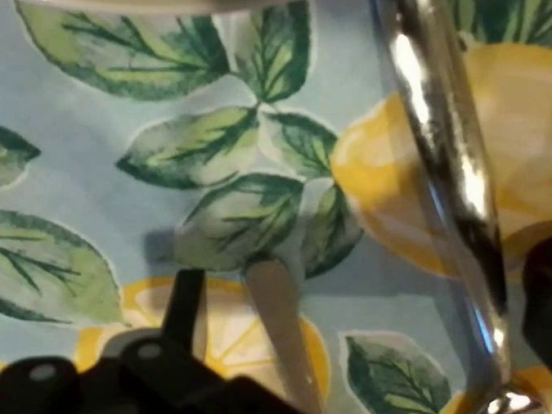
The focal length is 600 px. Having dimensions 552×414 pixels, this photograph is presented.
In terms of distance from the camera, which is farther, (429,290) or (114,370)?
(429,290)

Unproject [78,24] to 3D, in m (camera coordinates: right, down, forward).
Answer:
(-0.046, -0.043, 0.139)

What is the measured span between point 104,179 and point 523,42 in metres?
0.111

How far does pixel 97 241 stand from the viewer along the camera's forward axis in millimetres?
161

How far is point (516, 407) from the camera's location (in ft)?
0.636

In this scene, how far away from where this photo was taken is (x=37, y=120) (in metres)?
0.147

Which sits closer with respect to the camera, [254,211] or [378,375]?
[254,211]

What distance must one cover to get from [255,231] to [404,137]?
0.154 ft

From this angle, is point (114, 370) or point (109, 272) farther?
point (109, 272)

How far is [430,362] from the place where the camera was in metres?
0.188

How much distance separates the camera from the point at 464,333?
184 mm

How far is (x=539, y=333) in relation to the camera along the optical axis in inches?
6.07

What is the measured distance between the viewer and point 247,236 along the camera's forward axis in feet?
0.541

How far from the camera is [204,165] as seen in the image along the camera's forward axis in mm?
156

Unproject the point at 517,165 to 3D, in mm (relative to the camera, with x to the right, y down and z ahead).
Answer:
(65, -11, 164)

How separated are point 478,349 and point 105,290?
4.51 inches

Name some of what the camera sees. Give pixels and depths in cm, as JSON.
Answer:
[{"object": "flat grey-brown strip", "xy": [285, 335], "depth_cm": 17.8}, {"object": "shiny metal utensil", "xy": [450, 121], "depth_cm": 15.0}]

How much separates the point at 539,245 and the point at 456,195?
0.109ft
